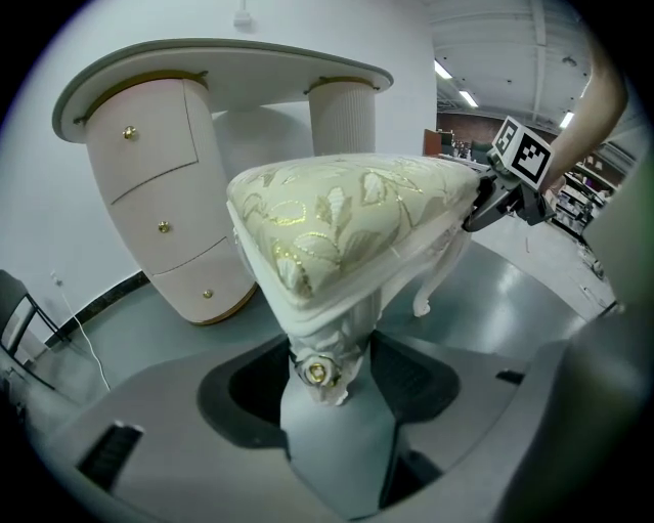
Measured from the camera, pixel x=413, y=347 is 6.2 cm away.
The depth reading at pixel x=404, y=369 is 6.0 cm.
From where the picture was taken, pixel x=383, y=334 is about 8.3 cm away.
